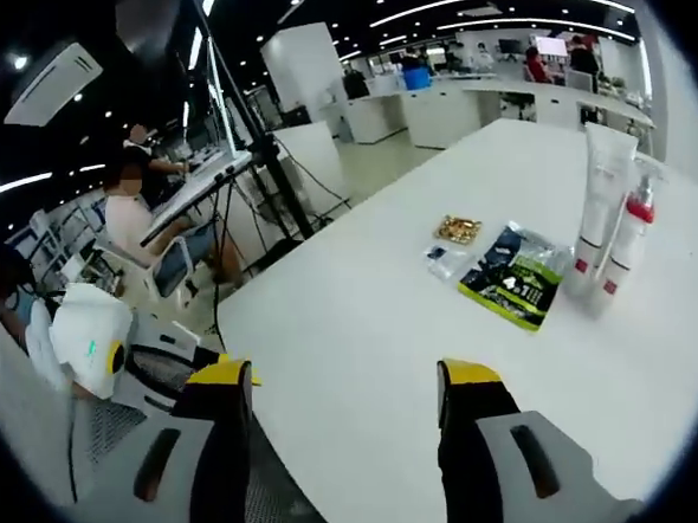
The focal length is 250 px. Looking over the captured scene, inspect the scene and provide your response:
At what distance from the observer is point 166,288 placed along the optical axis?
1.201m

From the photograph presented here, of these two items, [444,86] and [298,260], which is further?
[444,86]

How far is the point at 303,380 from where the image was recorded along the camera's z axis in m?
0.254

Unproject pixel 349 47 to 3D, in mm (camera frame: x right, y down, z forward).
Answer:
(40, -4581, 3931)

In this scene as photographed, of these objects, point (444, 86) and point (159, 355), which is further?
point (444, 86)

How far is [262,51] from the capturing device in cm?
329.6

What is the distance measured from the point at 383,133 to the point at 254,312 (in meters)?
3.666

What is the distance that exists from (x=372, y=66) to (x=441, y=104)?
10.979 feet

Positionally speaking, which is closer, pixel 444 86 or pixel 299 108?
pixel 444 86

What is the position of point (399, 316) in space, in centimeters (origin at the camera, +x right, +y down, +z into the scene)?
(5.8, 6.4, 28.2)

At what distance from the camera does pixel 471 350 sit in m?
0.220

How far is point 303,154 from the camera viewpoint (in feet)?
5.886

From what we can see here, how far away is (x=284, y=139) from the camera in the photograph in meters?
1.791

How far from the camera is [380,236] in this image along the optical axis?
0.409 meters

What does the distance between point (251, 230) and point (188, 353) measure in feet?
5.566

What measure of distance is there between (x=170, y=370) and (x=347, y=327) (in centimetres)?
20.2

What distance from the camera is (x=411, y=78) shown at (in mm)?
2269

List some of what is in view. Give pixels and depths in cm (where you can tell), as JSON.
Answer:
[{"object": "seated person", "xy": [141, 230]}, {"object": "counter", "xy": [353, 318], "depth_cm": 30.1}, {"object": "clear packet", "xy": [447, 259]}, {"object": "green packet", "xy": [510, 277], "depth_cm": 26.0}]
